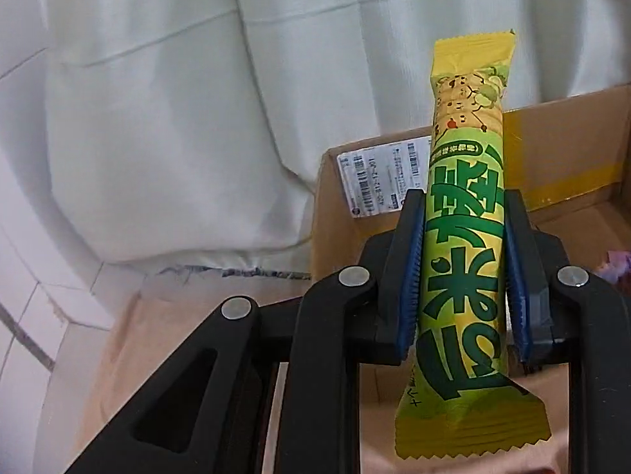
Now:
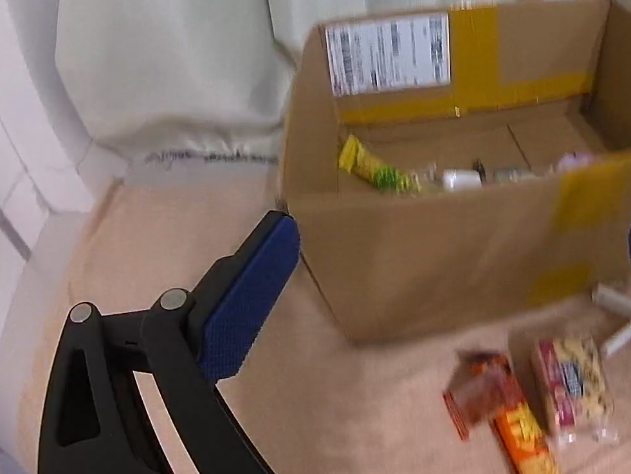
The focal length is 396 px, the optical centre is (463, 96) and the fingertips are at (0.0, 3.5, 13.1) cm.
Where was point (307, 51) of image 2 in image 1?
[321, 179]
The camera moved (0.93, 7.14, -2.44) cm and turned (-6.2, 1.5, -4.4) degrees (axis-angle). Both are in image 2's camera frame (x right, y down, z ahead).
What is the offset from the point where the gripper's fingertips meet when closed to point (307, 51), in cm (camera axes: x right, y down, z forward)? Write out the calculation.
Same point in image 1: (321, 179)
Lens distortion: too large to triangulate
Depth by eye ≈ 32.0 cm
Right of the camera ≈ -13.4 cm
Down from the camera ≈ -3.9 cm
From the fingertips = (right, down, depth) − fingertips = (-13.4, -3.9, 32.0) − (0.0, 3.5, 13.1) = (-13.4, -7.4, 18.9) cm
Between the fingers? no
